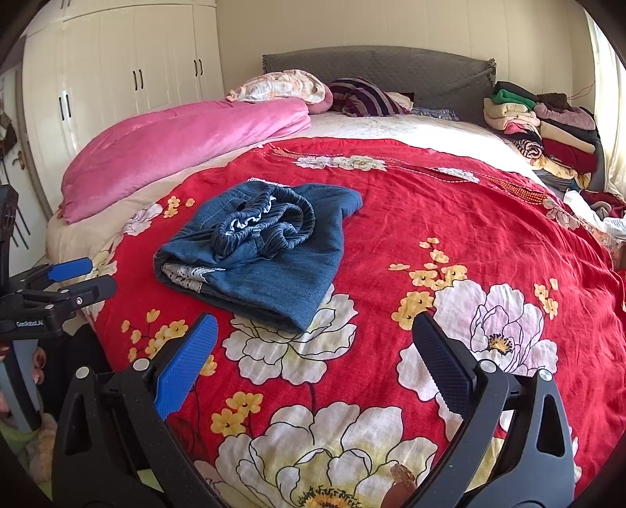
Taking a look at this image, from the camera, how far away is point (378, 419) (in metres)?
0.130

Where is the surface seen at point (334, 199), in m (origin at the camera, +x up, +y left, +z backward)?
(0.063, -0.028, -0.297)

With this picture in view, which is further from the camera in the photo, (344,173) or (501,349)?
(344,173)

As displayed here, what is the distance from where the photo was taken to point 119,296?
9.43 inches

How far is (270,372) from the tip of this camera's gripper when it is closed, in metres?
0.078

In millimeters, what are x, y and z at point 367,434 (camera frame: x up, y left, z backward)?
(-124, -37, -123)

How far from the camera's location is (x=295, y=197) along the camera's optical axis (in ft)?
0.891

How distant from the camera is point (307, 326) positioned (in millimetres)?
184

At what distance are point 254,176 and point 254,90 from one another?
0.929 metres

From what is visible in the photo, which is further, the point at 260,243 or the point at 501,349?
the point at 260,243

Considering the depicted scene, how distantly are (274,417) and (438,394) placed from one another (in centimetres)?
11.9

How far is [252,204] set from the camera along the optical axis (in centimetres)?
25.8

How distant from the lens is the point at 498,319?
0.558 feet

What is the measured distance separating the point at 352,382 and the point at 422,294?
0.339ft

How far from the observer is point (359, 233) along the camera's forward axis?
0.958 ft

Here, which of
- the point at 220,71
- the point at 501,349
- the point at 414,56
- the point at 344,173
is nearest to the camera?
the point at 501,349

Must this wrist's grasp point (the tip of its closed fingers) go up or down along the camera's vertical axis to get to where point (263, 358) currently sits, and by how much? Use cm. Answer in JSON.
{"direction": "down", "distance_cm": 5.1}

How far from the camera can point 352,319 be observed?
0.639ft

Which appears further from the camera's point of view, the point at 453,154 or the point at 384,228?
the point at 453,154

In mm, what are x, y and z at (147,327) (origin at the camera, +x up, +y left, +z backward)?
(-84, 177, -206)

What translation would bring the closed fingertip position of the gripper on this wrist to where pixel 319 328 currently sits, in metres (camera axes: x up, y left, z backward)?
(-0.029, -0.004, -0.064)

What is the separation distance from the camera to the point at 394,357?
167 millimetres

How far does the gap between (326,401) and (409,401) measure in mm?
60

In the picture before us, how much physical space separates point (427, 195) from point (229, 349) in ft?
1.205

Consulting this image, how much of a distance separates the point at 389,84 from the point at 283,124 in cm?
135.8

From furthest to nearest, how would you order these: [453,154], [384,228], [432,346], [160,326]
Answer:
[453,154], [384,228], [160,326], [432,346]

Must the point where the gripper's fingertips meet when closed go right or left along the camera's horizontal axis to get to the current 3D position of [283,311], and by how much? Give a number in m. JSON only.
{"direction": "left", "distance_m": 0.023}
